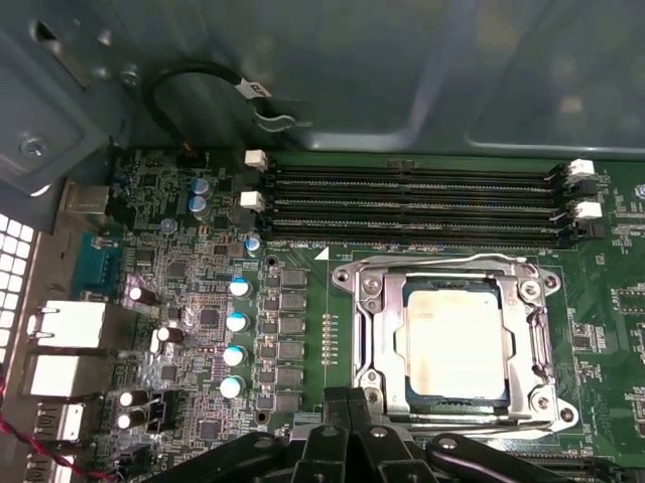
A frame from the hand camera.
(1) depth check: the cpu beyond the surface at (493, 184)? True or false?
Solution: false
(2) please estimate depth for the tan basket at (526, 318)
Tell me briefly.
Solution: I can't spot any tan basket.
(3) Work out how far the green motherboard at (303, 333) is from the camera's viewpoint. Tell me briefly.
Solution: I'd estimate 171mm.
